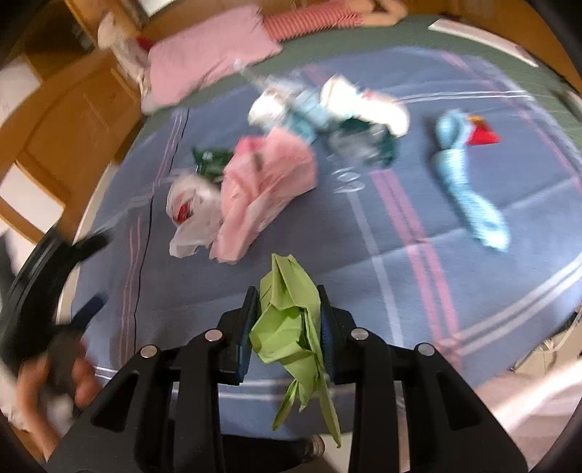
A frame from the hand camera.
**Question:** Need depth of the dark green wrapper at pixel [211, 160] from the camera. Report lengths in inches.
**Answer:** 10.2 inches

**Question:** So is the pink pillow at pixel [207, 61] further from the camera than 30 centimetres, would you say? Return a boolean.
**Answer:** True

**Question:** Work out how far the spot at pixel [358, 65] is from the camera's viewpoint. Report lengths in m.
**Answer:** 0.347 metres

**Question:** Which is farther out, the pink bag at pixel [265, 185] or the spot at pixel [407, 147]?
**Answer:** The spot at pixel [407, 147]

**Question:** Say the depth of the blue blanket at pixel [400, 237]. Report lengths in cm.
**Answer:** 17.1 centimetres

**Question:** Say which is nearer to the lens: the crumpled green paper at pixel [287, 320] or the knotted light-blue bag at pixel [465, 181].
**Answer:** The crumpled green paper

